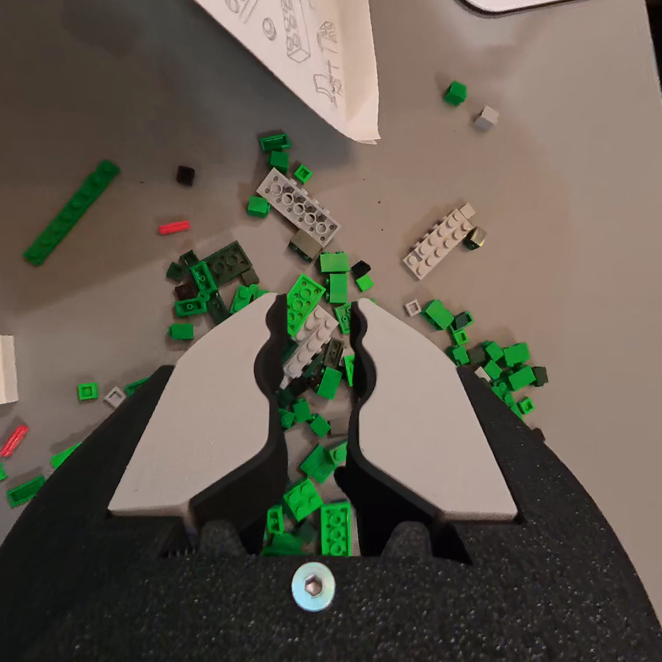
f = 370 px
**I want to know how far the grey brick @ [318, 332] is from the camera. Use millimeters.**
201 mm.

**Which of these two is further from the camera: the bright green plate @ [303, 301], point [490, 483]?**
The bright green plate @ [303, 301].

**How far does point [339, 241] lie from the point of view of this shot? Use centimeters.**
21.5 cm.

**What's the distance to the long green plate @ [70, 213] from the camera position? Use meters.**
0.183 m.

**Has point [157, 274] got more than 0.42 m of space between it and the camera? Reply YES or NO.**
NO.

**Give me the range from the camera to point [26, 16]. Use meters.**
0.186 m.

